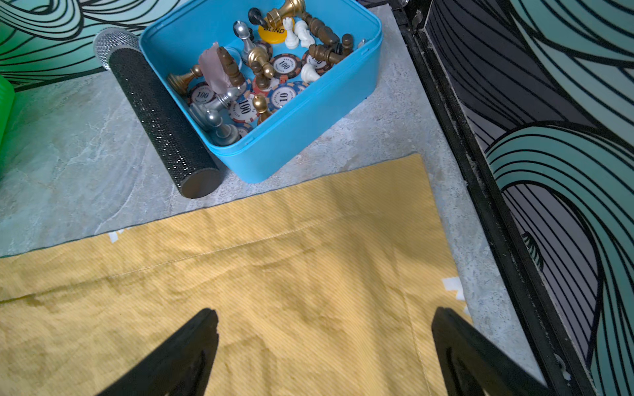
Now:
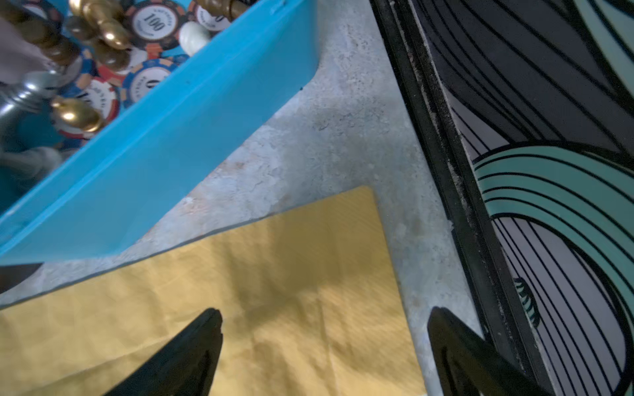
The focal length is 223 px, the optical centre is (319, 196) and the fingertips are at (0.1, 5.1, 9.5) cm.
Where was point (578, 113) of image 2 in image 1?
[540, 102]
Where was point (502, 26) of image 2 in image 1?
[493, 60]
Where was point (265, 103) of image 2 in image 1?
[347, 104]
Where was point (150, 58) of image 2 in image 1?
[281, 83]
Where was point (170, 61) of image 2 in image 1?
[293, 84]
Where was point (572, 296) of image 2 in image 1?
[563, 234]
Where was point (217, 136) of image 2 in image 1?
[322, 116]
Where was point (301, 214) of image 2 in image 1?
[375, 168]
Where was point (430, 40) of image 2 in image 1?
[450, 74]
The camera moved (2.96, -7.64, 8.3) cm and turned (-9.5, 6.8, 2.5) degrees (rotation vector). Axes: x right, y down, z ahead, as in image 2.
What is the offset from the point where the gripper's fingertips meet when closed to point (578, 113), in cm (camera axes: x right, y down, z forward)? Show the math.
Same point in image 1: (540, 102)
Lens distortion: small
With the camera's turn undone = (540, 102) rotated by (9.5, -6.8, -2.5) degrees = (504, 59)
Disparity in x = 504 − 578 = -74 px
Pixels from centre = 504 − 319 = 185 px
Depth = (focal length × move right − pixels from centre × move ahead) / disparity = (223 × 2.96 − 185 × 8.3) / (-74) = (660.08 − 1535.5) / (-74) = -875.42 / (-74) = 11.8 cm
Right of the camera ≈ 13.8 cm
Down from the camera ≈ -4.2 cm
Offset = (right, down, depth) − fingertips = (13.8, -4.2, 11.8) − (0.1, 5.1, 9.5) = (13.7, -9.3, 2.3) cm
Between the fingers? no
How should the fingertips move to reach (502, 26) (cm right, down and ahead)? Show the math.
Same point in image 1: (493, 60)
Lens distortion: small
With the camera's turn undone = (493, 60) rotated by (9.5, -6.8, -2.5) degrees = (465, 10)
Disparity in x = 465 − 502 = -37 px
Pixels from centre = 465 − 319 = 146 px
Depth = (focal length × move right − pixels from centre × move ahead) / disparity = (223 × 2.96 − 146 × 8.3) / (-37) = (660.08 − 1211.8) / (-37) = -551.72 / (-37) = 14.9 cm
Right of the camera ≈ 12.3 cm
Down from the camera ≈ -10.7 cm
Offset = (right, down, depth) − fingertips = (12.3, -10.7, 14.9) − (0.1, 5.1, 9.5) = (12.2, -15.8, 5.4) cm
Between the fingers? no
